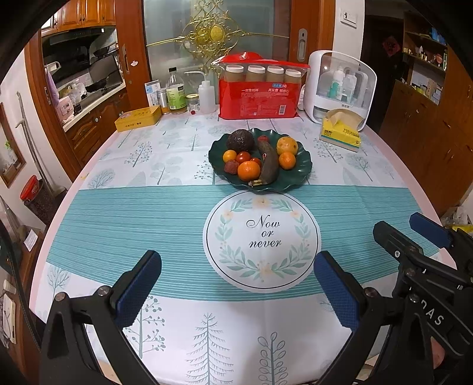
Can you estimate how wide the avocado seen at (240,140) actually is? Tell me briefly. Answer: Around 0.065 m, I'd say.
The dark overripe banana seen at (268,164) or the yellow tissue pack seen at (341,131): which one is nearer the camera? Answer in a sentence. Answer: The closer one is the dark overripe banana.
Which one is deeper in the image, the yellow tin seen at (137,118) or the dark green wavy plate seen at (301,174)? Answer in a sentence. Answer: The yellow tin lies farther out.
For this photo, is the white storage box seen at (340,88) or the yellow fruit seen at (287,145) closer to the camera? Answer in a sentence. Answer: Pretty sure it's the yellow fruit.
The avocado seen at (240,140) is how far from the camera? Tell me briefly. Answer: 0.391 m, roughly.
